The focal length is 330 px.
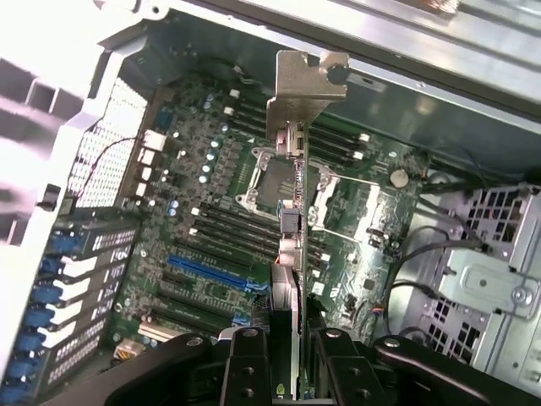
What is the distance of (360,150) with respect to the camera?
35.8 centimetres

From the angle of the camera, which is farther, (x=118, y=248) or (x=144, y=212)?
(x=144, y=212)

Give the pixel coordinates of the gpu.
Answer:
(288, 237)

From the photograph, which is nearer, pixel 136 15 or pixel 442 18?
pixel 136 15

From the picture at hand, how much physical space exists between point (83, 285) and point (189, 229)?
4.70 inches

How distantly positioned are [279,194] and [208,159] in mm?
87

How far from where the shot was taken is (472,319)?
1.037ft

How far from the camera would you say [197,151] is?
37.2cm

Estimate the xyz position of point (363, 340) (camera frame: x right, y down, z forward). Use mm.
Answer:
(106, 150, 372)

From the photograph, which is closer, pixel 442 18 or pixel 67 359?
pixel 67 359

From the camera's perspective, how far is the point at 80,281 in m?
0.282

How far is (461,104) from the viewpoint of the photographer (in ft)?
0.733

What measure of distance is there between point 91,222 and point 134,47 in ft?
0.480

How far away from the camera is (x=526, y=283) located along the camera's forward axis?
29.1 cm

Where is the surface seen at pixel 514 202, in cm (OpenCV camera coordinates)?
(23.2, -0.4, 31.3)

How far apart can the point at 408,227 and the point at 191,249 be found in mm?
242

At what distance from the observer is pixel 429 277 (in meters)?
0.385

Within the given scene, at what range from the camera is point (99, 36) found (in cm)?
22.7
